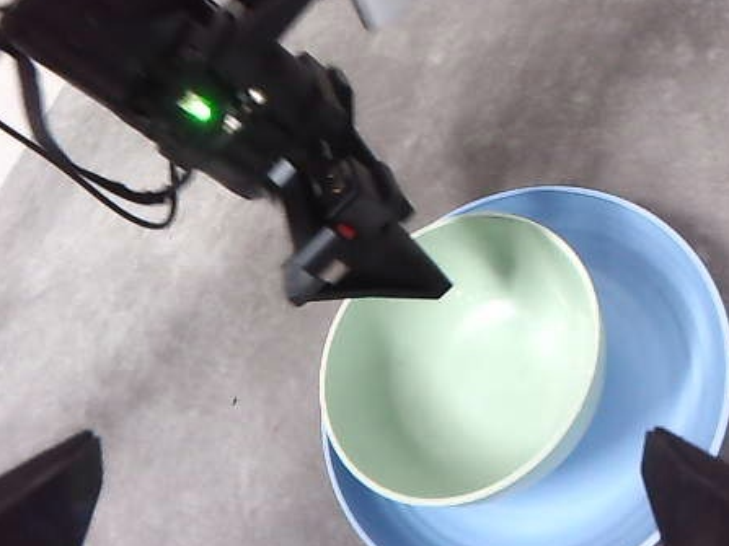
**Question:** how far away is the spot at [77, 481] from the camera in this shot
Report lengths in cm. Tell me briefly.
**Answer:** It's about 11.5 centimetres away.

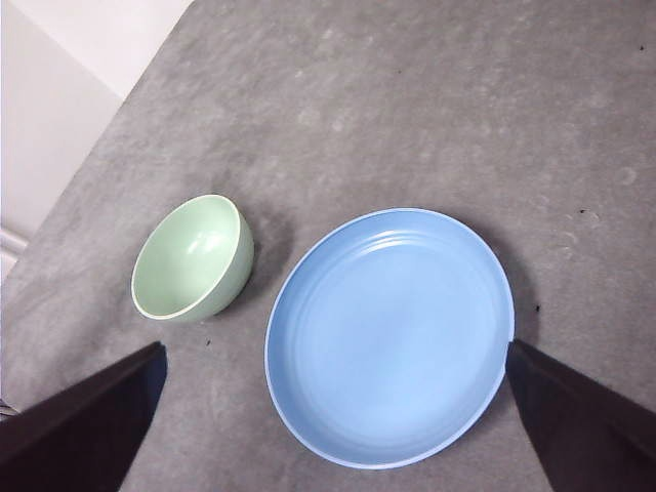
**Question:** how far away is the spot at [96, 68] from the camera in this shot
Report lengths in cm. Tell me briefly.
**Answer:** It's about 146.7 centimetres away.

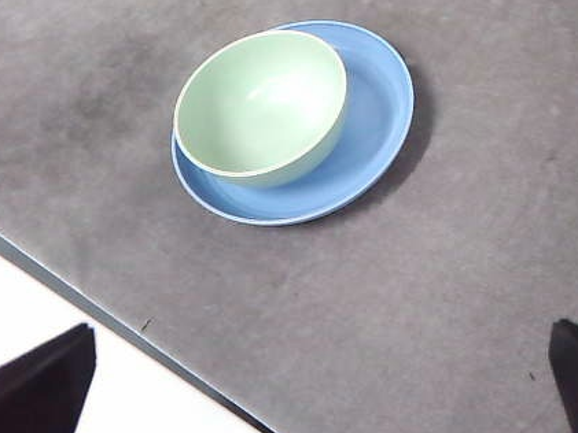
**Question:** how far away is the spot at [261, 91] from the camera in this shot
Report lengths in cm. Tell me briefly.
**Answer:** It's about 51.0 centimetres away.

